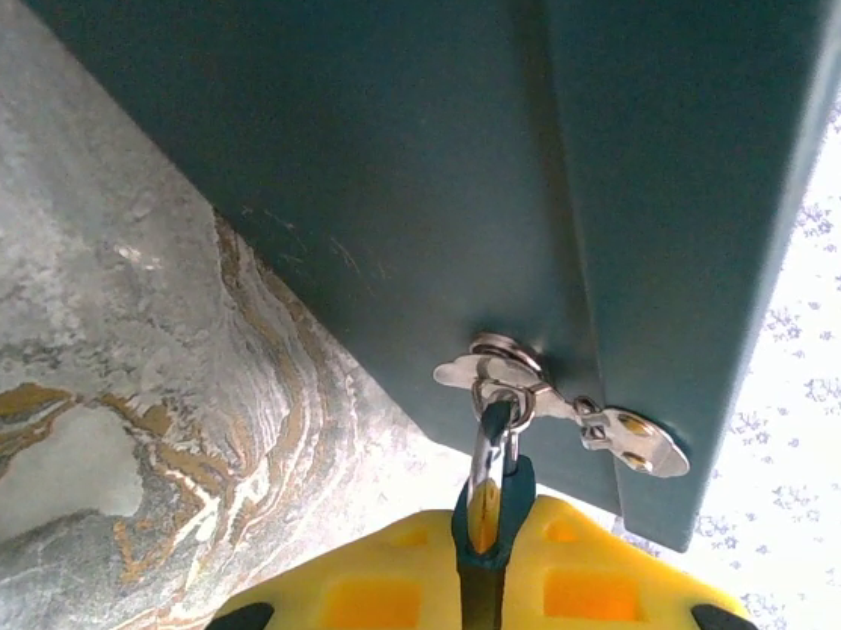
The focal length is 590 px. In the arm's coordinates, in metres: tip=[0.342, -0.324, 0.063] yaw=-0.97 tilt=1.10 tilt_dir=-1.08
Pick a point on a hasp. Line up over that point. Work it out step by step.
Hasp: at (585, 417)
Going straight down, the gripper lands at: (264, 450)
Gap right in the image: about 0.011 m
Gap up in the image: about 0.021 m
Image right, in the arm's axes = (cos(yaw), sin(yaw)) = (cos(-0.97), sin(-0.97)) = (0.565, -0.825)
Image up, in the arm's axes = (-sin(yaw), cos(yaw)) = (0.825, 0.565)
Move = gap right * image right + gap up * image up = 0.011 * (0.565, -0.825) + 0.021 * (0.825, 0.565) = (0.024, 0.003) m
New position = tip + move = (0.342, -0.324) + (0.024, 0.003) = (0.366, -0.321) m
Length of the move = sqrt(0.024^2 + 0.003^2) = 0.024 m
Already lined up (within 0.02 m)? 0.024 >= 0.02, so no
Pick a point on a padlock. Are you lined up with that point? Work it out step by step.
Padlock: at (485, 485)
Going straight down, the gripper lands at: (264, 450)
Gap right in the image: about -0.001 m
Gap up in the image: about 0.016 m, after correcting for the viewing angle (in raw pixels, the point is below the landing spot)
Image right, in the arm's axes = (cos(yaw), sin(yaw)) = (cos(-0.97), sin(-0.97)) = (0.565, -0.825)
Image up, in the arm's axes = (-sin(yaw), cos(yaw)) = (0.825, 0.565)
Move = gap right * image right + gap up * image up = -0.001 * (0.565, -0.825) + 0.016 * (0.825, 0.565) = (0.013, 0.010) m
New position = tip + move = (0.342, -0.324) + (0.013, 0.010) = (0.355, -0.314) m
Length of the move = sqrt(0.013^2 + 0.010^2) = 0.016 m
Lined up (within 0.02 m)? 0.016 < 0.02, so yes
